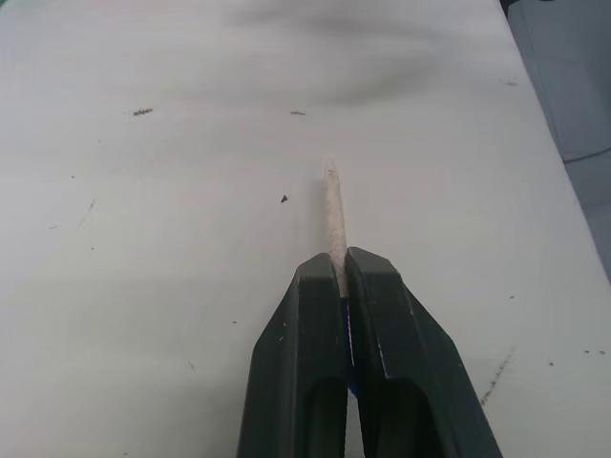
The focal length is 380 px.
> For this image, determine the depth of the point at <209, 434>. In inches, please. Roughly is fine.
3 inches.
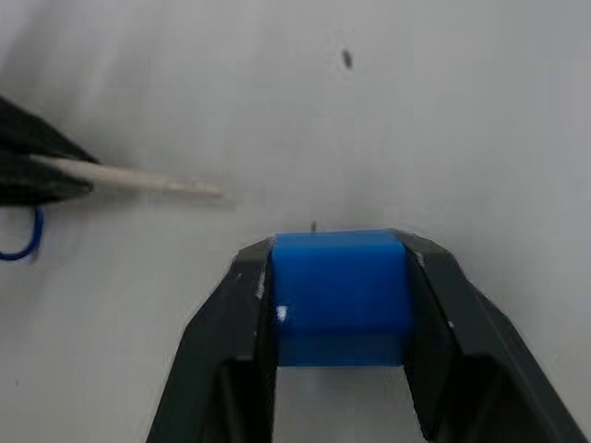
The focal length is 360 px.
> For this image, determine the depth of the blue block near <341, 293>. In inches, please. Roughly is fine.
3 inches.
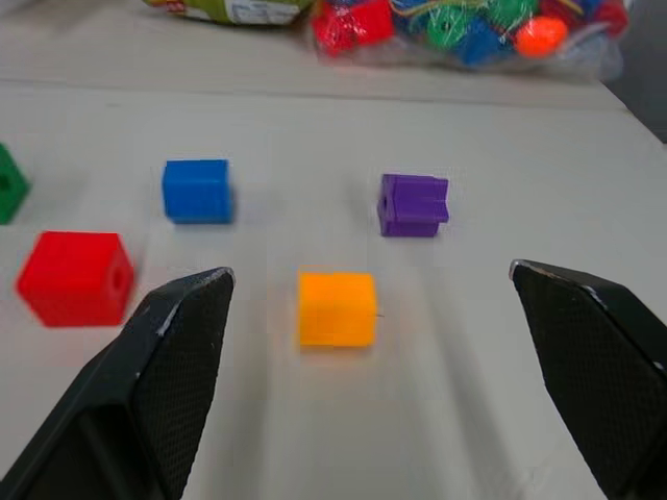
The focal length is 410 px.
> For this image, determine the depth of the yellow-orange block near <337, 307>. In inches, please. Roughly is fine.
6 inches.
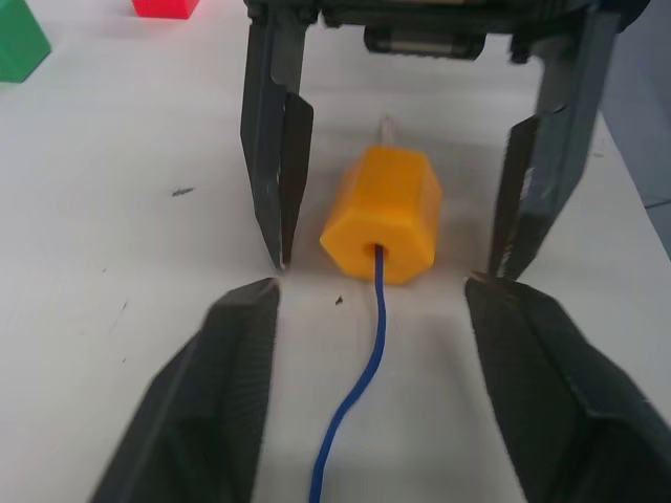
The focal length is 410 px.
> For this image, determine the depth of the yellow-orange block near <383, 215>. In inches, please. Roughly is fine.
4 inches.
